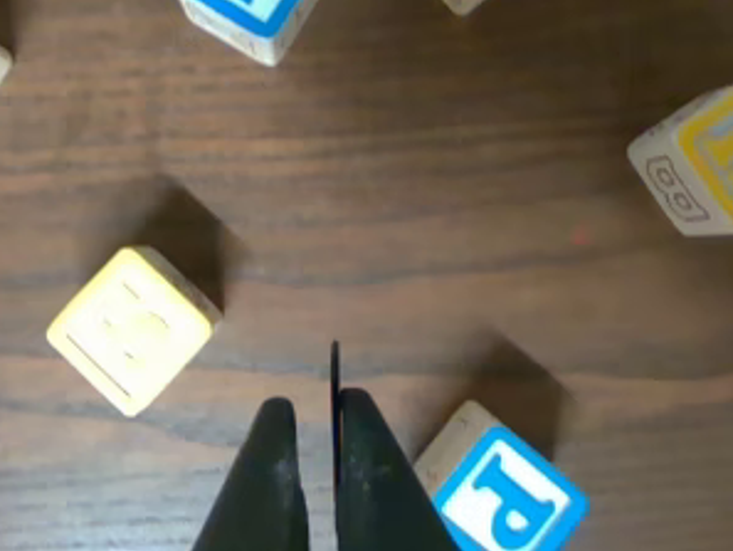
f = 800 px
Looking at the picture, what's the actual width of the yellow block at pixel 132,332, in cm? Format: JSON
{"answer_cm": 3.0}
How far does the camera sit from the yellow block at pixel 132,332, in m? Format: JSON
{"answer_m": 0.193}
